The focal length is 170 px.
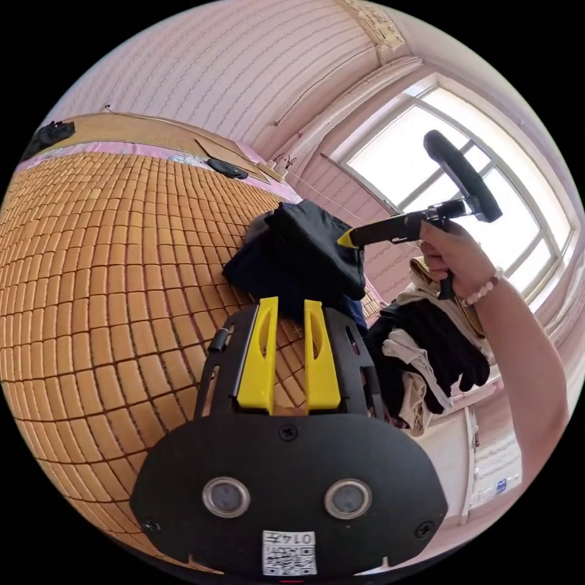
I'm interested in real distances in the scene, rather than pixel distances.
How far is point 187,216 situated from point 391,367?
0.579 meters

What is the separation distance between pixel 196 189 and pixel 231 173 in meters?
0.349

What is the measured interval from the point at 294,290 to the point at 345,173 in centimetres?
195.7

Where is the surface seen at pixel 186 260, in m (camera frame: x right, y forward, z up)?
(-0.198, 0.270, 0.068)

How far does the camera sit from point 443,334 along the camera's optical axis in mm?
272

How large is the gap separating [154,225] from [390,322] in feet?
1.811

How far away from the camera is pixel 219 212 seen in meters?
0.424

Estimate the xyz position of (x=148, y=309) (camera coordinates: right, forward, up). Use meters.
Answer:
(-0.199, 0.182, -0.016)

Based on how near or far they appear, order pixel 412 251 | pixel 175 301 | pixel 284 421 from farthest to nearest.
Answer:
pixel 412 251 → pixel 175 301 → pixel 284 421

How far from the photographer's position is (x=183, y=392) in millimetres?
158

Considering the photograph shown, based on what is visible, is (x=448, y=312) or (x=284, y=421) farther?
(x=448, y=312)

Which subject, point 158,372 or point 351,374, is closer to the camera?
point 351,374

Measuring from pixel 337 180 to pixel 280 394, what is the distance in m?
2.073

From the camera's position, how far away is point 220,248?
1.132ft

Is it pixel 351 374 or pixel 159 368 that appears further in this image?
pixel 159 368

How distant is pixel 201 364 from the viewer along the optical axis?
18.8cm

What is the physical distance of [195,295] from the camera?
24.5 cm

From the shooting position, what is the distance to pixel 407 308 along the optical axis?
345 millimetres

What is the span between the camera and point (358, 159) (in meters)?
1.463

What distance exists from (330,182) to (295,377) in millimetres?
2053

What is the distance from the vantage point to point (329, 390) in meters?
0.065

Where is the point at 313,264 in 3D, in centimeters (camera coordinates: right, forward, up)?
(2.7, 26.1, 5.2)

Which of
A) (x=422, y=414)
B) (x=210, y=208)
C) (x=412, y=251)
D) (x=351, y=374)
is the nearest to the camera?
(x=351, y=374)
